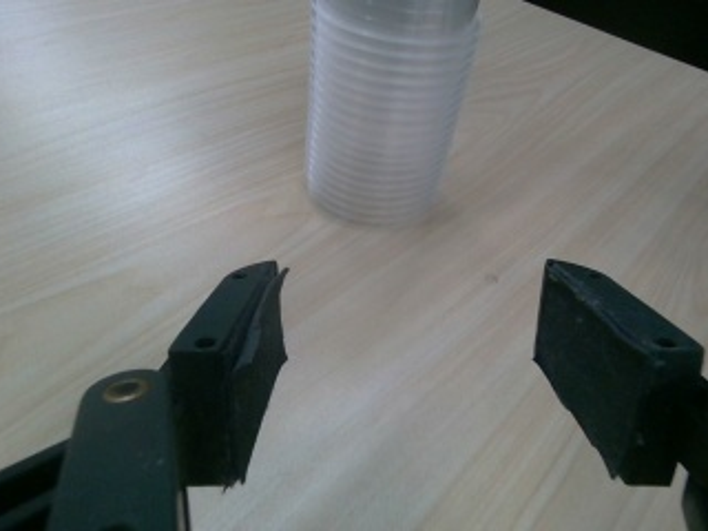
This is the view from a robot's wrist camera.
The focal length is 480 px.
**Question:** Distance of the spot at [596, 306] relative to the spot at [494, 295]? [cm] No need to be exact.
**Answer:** Roughly 14 cm.

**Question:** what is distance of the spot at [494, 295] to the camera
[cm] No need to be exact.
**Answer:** Roughly 22 cm.

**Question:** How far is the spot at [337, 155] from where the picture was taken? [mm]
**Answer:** Roughly 215 mm.

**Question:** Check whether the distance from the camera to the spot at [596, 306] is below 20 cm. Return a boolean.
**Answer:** True

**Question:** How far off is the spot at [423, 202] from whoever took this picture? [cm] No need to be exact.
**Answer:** Roughly 24 cm.

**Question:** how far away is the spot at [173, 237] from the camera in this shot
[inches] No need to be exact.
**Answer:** Roughly 9 in.

